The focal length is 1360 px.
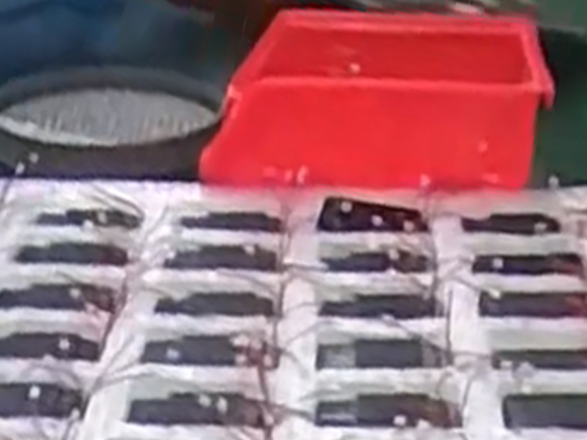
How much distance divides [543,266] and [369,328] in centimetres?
8.5

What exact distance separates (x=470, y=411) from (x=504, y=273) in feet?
0.35

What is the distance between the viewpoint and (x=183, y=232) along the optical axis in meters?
0.52

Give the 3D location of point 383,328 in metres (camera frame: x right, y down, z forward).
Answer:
(0.030, 0.036, 0.446)

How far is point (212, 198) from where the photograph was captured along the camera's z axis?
55.4cm

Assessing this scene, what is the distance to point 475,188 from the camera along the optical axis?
566 mm

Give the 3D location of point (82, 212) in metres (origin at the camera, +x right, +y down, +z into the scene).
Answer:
(-0.082, -0.003, 0.537)

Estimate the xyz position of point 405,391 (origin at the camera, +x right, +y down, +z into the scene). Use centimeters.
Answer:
(3.4, 5.2, 40.9)

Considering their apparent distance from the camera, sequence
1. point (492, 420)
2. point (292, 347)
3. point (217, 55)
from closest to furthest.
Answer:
point (492, 420)
point (292, 347)
point (217, 55)

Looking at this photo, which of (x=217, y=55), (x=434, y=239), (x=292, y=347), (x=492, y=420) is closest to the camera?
(x=492, y=420)

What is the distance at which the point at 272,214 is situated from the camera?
0.55 meters

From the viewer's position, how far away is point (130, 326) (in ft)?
1.44

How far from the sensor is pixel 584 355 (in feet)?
1.40

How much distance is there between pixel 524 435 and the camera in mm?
381

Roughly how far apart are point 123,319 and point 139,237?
7.1 centimetres

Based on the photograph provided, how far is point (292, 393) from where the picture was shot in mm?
408

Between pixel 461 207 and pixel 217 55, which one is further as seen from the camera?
pixel 217 55

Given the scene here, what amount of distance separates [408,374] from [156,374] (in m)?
0.08

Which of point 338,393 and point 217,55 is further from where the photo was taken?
point 217,55

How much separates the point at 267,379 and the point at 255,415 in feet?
0.06

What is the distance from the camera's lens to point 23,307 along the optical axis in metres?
0.45

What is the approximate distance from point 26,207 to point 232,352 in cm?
16.0

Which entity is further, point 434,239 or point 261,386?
point 434,239
